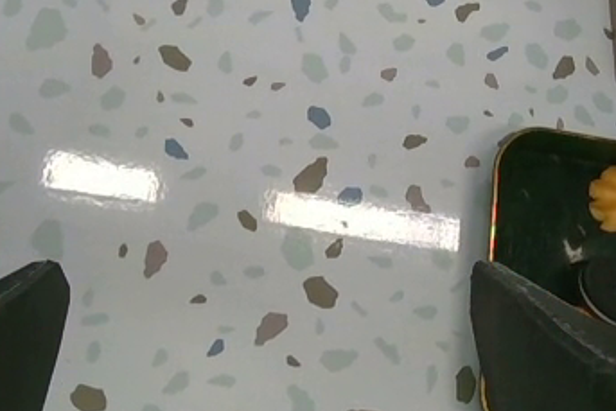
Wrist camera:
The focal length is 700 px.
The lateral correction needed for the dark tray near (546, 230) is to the right.
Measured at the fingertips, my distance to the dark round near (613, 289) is 12 inches.
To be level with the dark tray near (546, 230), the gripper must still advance 7 inches.
